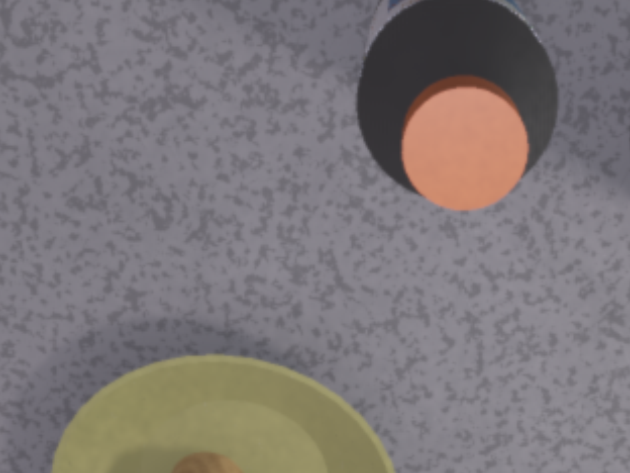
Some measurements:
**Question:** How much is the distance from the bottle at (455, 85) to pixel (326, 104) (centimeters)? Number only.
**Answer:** 15.5

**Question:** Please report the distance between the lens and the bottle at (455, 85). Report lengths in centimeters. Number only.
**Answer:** 23.7

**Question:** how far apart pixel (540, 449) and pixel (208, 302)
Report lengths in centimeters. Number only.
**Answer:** 15.9

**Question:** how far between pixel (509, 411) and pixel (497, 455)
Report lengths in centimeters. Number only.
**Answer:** 2.4

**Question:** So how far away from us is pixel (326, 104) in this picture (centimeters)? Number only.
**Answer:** 38.9

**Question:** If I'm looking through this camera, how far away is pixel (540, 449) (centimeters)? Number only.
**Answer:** 43.5

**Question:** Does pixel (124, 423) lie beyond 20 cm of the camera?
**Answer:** Yep.

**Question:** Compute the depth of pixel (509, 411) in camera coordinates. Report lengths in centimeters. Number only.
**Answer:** 42.9

